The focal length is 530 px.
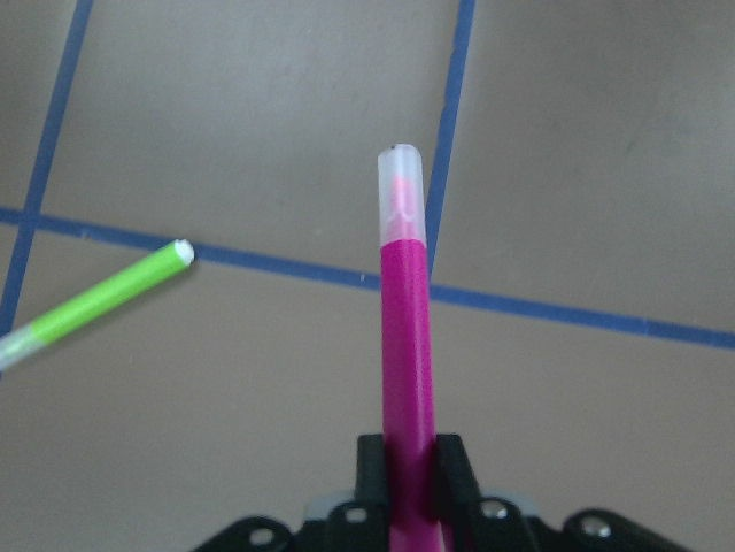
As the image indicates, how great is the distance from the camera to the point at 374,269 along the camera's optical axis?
0.333 m

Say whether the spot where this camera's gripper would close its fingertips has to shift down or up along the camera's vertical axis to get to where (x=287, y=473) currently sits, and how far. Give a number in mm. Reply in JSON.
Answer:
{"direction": "down", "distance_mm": 60}

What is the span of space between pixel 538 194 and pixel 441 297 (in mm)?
90

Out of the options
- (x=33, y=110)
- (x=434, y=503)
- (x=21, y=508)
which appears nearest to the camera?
(x=434, y=503)

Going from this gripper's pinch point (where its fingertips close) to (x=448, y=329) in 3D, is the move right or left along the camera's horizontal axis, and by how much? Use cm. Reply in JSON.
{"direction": "right", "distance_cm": 3.7}

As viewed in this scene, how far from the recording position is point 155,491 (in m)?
0.318

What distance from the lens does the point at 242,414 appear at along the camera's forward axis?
12.71 inches

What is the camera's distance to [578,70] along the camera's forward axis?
0.347m

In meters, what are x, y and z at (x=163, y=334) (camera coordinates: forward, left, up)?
(0.328, 0.126, -0.036)

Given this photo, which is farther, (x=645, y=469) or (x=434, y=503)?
(x=645, y=469)

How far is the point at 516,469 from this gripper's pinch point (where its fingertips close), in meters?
0.186

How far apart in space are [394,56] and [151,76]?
0.521 ft

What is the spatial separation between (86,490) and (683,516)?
0.357 meters

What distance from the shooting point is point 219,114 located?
34.4cm

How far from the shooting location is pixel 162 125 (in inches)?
13.51

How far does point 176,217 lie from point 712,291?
0.338m

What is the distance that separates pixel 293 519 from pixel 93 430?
0.132 meters

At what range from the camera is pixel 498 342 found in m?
0.328

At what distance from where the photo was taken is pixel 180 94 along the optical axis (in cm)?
34.5

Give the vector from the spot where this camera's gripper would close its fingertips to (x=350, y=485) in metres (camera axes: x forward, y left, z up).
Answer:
(0.159, 0.023, -0.068)

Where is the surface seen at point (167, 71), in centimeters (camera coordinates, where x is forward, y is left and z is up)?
(34.7, 13.2, 13.3)

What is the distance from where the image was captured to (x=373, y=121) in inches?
13.52

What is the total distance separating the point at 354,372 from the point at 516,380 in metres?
0.099

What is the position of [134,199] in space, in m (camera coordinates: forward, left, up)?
(0.338, 0.148, 0.048)

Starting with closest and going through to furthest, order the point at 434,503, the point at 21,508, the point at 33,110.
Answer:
the point at 434,503 < the point at 21,508 < the point at 33,110

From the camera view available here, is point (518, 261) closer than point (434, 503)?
No
